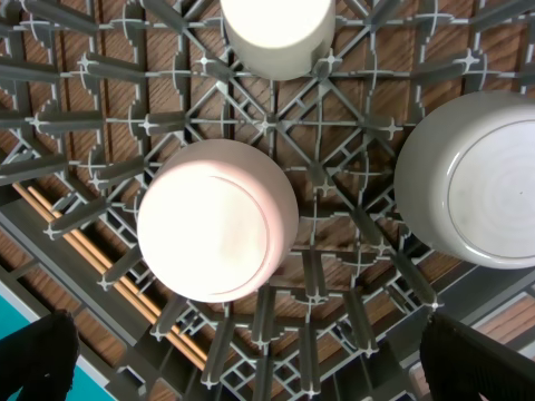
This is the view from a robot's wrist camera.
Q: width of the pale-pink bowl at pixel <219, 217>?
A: 4.0 inches.
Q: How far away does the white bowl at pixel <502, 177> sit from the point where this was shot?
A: 8.1 inches.
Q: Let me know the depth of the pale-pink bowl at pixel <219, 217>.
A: 9.0 inches.
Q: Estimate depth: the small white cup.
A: 7.2 inches.
